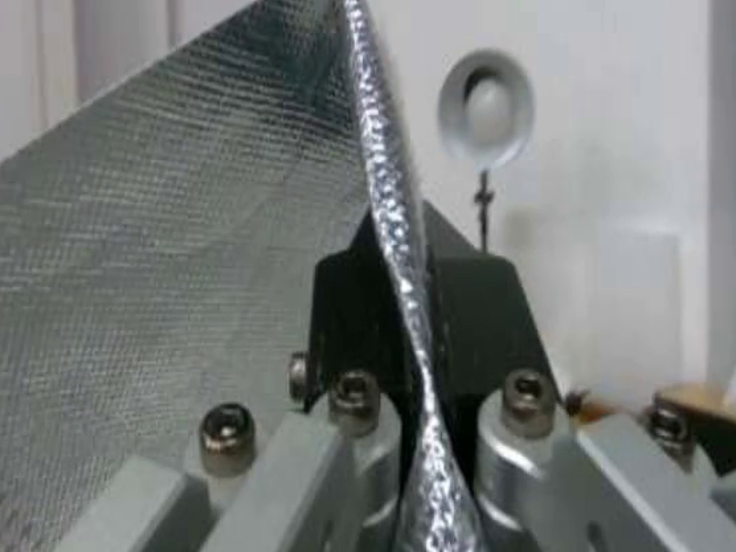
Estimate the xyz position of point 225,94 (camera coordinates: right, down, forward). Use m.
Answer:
(-0.036, -0.035, 0.161)

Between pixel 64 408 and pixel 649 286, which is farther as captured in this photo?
pixel 649 286

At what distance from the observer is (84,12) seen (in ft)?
4.071

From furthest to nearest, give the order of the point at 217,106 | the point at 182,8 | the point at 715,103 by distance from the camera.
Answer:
the point at 182,8 → the point at 715,103 → the point at 217,106

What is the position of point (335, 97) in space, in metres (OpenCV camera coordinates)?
(-0.008, -0.034, 0.162)

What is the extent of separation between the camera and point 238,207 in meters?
0.170

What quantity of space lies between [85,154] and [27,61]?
117.1 centimetres

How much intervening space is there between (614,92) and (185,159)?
2.999 ft

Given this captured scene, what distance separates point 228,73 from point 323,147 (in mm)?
28

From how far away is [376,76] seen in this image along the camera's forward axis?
136 millimetres

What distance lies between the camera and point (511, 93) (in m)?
0.799

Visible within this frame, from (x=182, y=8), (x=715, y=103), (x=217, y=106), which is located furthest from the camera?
(x=182, y=8)

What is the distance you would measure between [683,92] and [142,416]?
0.874 meters

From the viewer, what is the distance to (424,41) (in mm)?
1305

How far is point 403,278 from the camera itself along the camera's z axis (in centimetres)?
11.4

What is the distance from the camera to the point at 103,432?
0.177 meters

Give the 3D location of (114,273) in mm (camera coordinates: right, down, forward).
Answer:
(-67, -1, 168)

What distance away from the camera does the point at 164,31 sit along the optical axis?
132.2 centimetres

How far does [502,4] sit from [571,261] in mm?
362

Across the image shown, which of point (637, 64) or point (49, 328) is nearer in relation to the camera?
point (49, 328)

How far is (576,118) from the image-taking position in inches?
39.96

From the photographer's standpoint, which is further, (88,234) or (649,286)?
(649,286)

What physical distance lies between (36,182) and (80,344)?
35 mm
